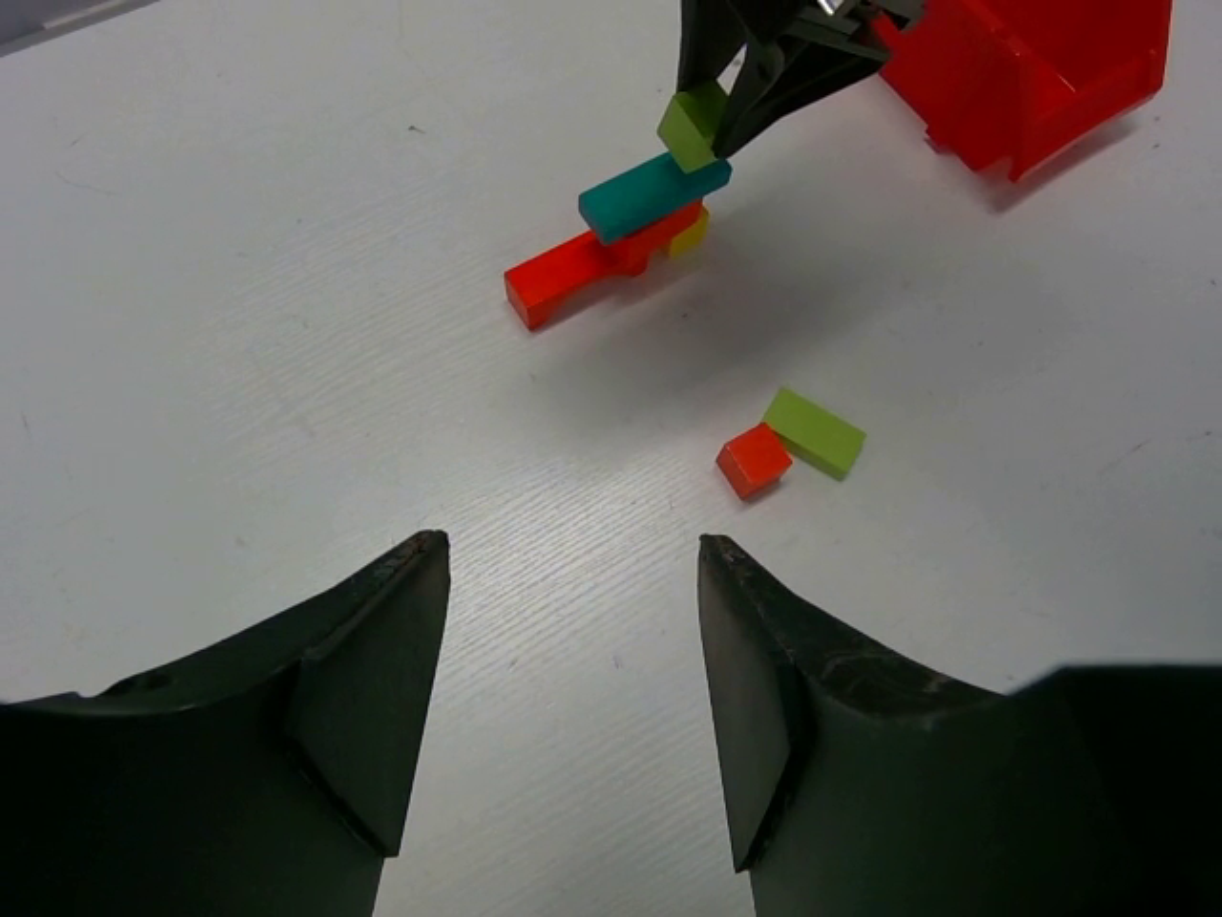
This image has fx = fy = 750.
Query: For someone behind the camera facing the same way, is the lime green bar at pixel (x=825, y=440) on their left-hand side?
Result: no
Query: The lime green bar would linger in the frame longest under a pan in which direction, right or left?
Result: right
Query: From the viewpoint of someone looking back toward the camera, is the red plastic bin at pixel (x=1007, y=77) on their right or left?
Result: left
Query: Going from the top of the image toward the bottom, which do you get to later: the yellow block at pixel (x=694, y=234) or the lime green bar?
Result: the lime green bar
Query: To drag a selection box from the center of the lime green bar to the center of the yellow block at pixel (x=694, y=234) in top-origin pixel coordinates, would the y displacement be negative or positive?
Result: negative
